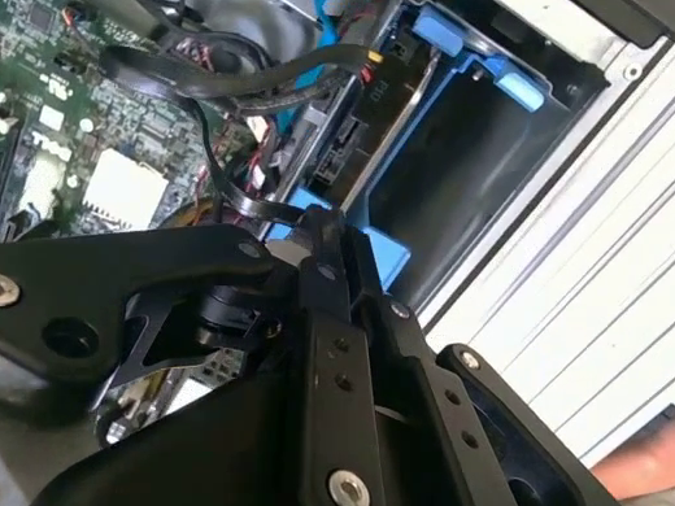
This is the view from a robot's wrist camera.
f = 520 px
What depth does the camera see the spot at pixel 480,178 at? I need it in centimetres. Use a full sentence.
By my estimate, the spot at pixel 480,178 is 22.1 centimetres from the camera.
Under 40 centimetres from the camera, the spot at pixel 358,47?
Yep
Quick one: depth of the spot at pixel 105,459? I need it in centimetres. Use a full sentence.
Measured from the camera, the spot at pixel 105,459 is 6.2 centimetres away.
